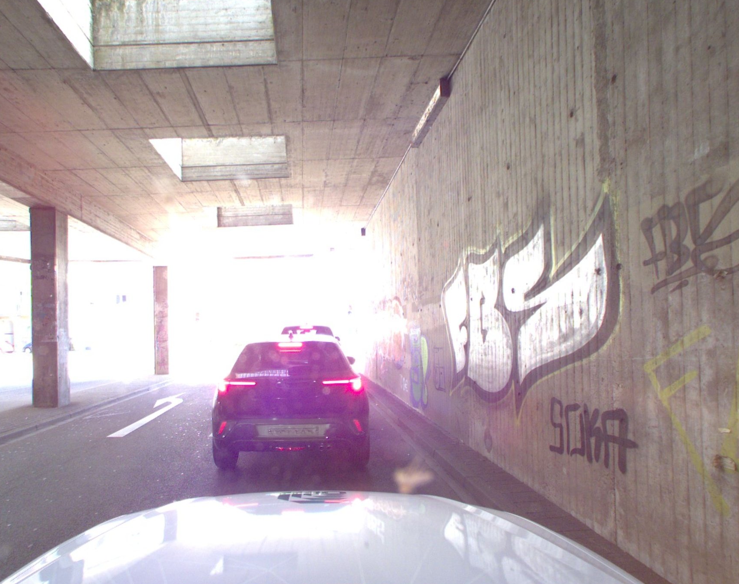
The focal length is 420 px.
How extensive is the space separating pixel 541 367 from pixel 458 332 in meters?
1.97

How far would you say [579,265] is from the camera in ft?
11.1

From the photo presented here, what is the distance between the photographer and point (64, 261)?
26.3ft

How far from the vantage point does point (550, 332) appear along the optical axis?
3769mm

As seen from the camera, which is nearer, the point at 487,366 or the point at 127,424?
the point at 487,366

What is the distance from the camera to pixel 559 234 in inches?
144

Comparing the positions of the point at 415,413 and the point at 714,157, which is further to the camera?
the point at 415,413

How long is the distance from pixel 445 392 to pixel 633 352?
3571mm

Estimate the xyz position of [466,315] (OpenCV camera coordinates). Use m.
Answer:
(1.17, 0.32, 5.50)

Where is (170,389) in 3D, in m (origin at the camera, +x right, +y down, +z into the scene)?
(-5.64, 2.73, 10.94)

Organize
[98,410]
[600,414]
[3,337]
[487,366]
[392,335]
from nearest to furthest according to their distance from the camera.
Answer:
[600,414] < [487,366] < [98,410] < [392,335] < [3,337]

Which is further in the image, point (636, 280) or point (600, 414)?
point (600, 414)

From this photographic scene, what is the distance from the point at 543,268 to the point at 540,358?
77cm

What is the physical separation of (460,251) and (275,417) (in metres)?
3.18

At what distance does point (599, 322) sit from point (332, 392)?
8.06ft

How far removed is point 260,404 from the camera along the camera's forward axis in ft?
14.0

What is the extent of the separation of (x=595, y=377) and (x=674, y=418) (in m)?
0.64

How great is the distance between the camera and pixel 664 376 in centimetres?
265

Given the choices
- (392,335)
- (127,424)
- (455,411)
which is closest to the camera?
(455,411)

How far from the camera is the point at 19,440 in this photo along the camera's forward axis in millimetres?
5278

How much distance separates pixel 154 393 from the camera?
33.5 ft

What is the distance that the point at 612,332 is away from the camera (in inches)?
120

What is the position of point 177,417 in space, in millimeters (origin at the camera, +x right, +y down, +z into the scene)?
(-3569, 2286, 7127)
